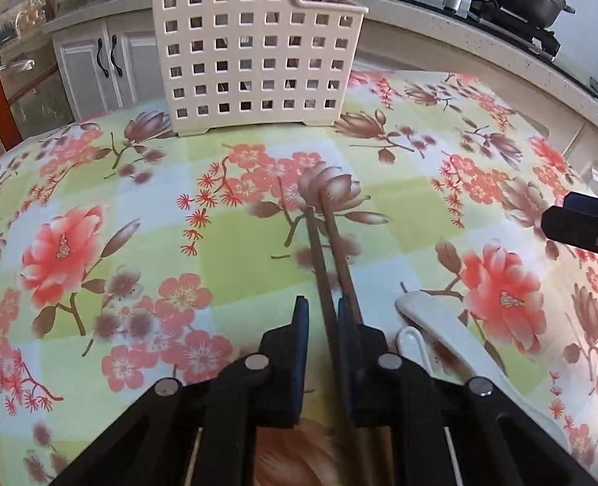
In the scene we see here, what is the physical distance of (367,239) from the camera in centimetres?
17.1

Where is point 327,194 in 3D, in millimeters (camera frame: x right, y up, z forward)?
(18, 32, 190)

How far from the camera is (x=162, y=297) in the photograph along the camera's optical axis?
0.461ft

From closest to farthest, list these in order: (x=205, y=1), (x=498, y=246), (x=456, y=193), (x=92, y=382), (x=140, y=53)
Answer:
1. (x=92, y=382)
2. (x=205, y=1)
3. (x=498, y=246)
4. (x=456, y=193)
5. (x=140, y=53)

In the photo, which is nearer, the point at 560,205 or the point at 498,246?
the point at 498,246

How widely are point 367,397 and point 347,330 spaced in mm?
28

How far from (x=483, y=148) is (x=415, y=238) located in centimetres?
16.6

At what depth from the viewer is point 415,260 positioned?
16.5cm

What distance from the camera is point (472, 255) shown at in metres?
0.170

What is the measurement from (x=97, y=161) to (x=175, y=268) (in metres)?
0.137

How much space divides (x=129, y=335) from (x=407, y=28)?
1.617ft

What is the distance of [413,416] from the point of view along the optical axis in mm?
56

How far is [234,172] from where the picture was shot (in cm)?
19.6

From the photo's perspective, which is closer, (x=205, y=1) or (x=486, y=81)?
(x=205, y=1)

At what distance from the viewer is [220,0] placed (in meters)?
0.133

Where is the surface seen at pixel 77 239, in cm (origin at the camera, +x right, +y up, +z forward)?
(-14.7, 0.1, 15.5)

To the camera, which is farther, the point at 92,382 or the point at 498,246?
the point at 498,246

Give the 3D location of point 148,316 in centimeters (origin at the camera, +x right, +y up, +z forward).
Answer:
(-7.7, -3.8, 13.4)

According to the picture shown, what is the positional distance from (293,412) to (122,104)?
37.65 inches

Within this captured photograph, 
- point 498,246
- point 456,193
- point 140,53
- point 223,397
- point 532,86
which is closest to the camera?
point 223,397

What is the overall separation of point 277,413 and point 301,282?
0.090m

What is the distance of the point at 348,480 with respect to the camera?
96 mm

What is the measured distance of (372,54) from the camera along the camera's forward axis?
16.51 inches
